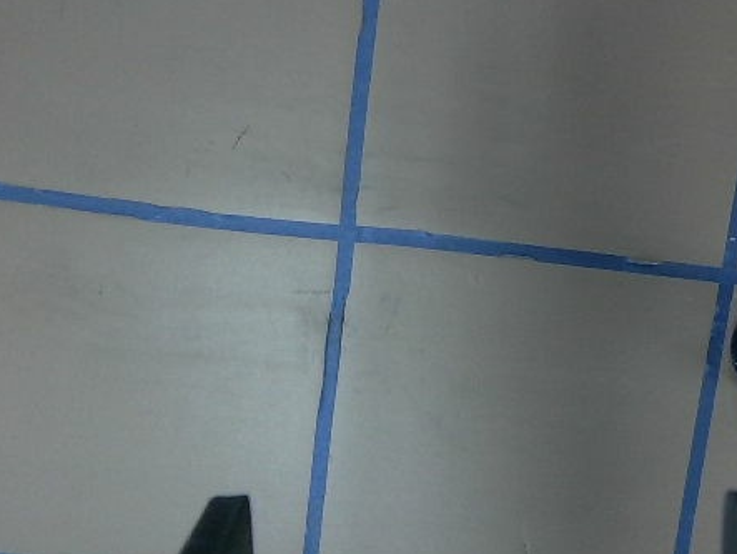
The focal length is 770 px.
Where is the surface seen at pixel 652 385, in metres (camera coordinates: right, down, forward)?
(0.183, 0.070, 0.487)

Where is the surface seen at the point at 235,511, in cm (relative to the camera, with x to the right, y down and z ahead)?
(-2.4, 4.2, 14.2)

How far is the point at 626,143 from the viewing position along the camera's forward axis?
461 mm

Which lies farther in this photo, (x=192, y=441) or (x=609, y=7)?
(x=192, y=441)

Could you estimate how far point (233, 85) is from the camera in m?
0.466

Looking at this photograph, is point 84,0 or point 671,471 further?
point 671,471

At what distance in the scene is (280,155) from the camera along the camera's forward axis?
18.60 inches

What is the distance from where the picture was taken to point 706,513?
50.0cm

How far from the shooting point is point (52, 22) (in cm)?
46.5

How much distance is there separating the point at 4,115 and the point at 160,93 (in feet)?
0.312

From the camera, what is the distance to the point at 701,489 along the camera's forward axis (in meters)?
0.498

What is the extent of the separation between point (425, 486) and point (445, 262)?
0.147 metres

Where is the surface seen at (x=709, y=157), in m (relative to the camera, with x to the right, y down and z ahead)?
(0.211, -0.074, 0.461)

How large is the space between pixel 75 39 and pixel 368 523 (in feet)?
1.155

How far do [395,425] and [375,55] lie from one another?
23.2 cm

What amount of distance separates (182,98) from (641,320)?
31.6cm

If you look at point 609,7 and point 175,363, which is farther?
point 175,363

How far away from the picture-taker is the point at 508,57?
45.6 centimetres

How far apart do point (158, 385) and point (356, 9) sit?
264mm

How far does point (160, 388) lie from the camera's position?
1.645 feet

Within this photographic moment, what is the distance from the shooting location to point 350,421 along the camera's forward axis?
0.500m
